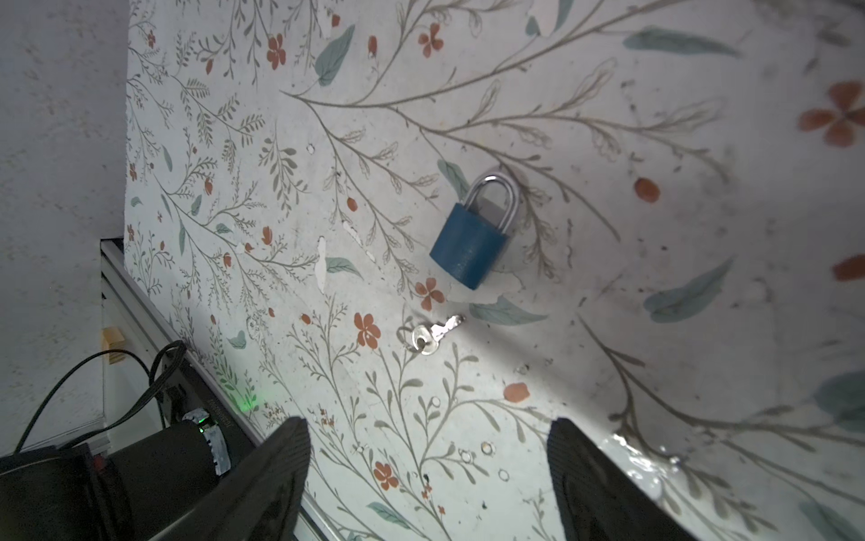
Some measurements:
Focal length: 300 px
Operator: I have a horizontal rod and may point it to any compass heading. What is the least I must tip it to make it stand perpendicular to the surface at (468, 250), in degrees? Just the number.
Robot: 85
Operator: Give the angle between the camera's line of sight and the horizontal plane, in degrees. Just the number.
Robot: 59
